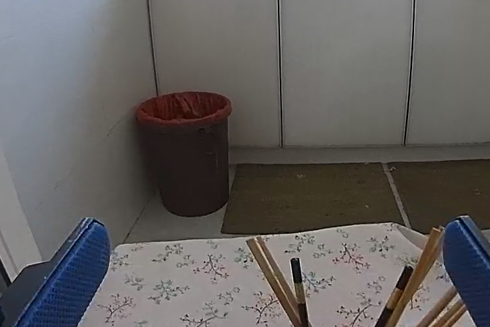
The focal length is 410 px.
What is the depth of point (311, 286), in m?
0.524
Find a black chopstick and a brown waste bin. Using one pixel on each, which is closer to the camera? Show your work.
Black chopstick: pixel (299, 288), depth ≈ 32.0 cm
Brown waste bin: pixel (180, 128), depth ≈ 101.1 cm
Depths: 32.0 < 101.1
Closer: black chopstick
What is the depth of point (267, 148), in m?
1.359
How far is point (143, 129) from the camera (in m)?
1.068
